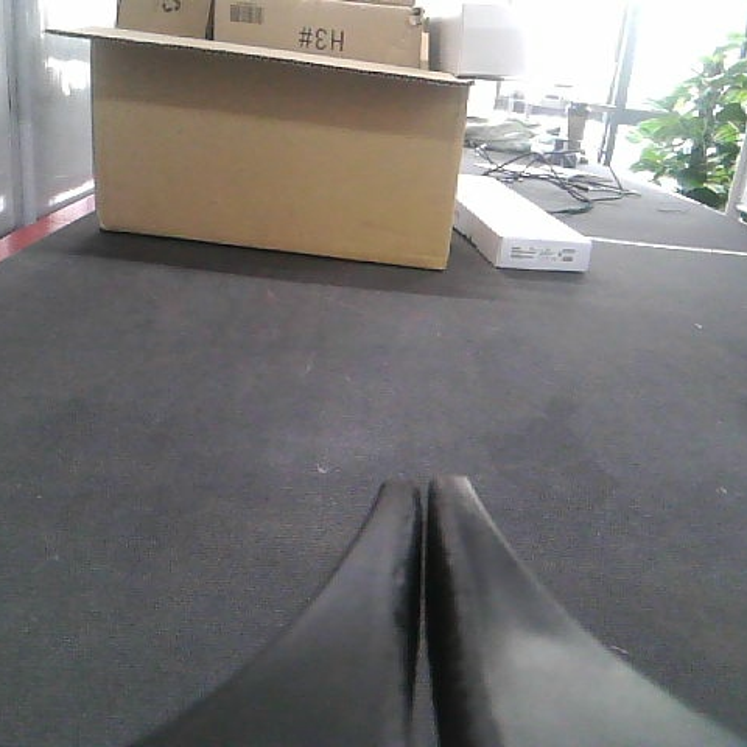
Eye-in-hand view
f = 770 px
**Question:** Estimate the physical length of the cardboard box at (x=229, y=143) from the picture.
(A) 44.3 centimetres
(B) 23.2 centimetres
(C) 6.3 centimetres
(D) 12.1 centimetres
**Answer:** (A) 44.3 centimetres

